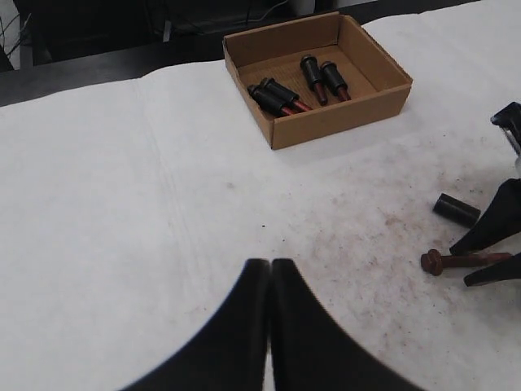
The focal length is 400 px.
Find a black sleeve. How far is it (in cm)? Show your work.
Location: (456, 208)
Edges: (452, 220), (461, 201)
Size in pixels = √((461 − 452)² + (220 − 201)²) = 21 px
Real size ≈ 1.8 cm
Depth = focal length × real size ÷ size in pixels = 400 × 1.8 ÷ 21 = 34.3 cm
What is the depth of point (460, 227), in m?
0.347
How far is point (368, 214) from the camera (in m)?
0.355
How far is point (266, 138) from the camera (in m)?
0.404
